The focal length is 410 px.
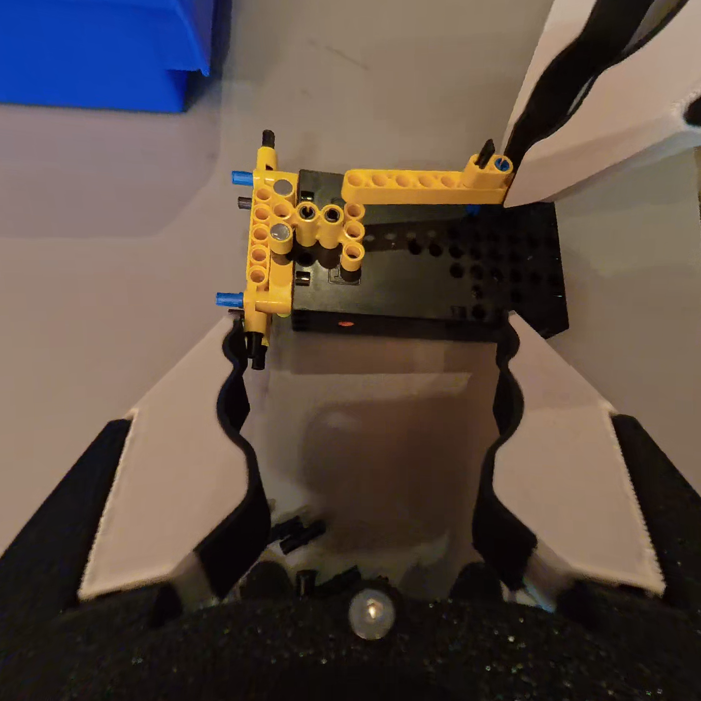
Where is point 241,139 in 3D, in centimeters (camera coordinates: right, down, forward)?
(-4.9, -9.7, 19.4)

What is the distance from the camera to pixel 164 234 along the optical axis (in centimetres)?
18.0

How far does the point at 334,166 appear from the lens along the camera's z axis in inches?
7.58

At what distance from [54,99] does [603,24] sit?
0.695 ft

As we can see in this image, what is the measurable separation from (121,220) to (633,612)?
20.6cm

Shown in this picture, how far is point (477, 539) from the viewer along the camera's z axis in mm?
78

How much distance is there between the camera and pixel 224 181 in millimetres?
188

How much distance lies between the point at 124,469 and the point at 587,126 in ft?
0.43

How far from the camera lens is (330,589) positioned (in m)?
0.14

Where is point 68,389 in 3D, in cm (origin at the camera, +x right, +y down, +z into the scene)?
(-10.5, 1.5, 16.1)

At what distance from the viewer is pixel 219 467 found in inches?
3.07

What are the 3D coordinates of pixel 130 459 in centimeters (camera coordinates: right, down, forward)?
(-4.1, 2.1, 8.0)

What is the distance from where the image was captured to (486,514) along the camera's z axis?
71 mm

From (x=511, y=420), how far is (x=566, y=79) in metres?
0.10

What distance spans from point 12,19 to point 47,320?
4.10 inches

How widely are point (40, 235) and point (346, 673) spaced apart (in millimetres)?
199

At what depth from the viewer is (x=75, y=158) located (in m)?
0.19

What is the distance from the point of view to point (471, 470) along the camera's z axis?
0.522ft
